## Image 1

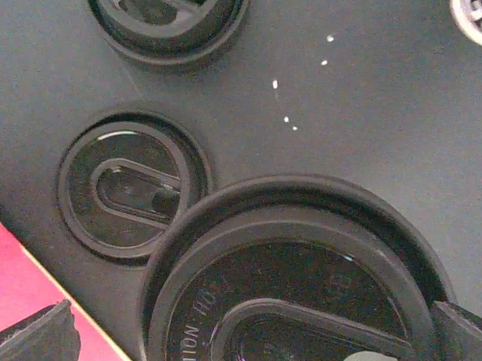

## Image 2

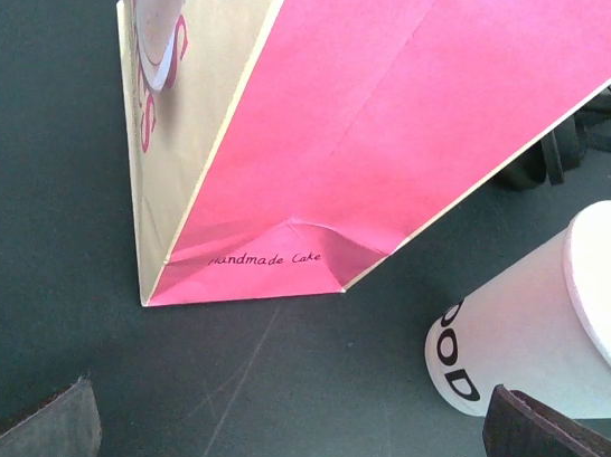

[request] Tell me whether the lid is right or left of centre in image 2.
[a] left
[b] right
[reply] [b]
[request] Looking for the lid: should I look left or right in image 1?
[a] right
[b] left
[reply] [b]
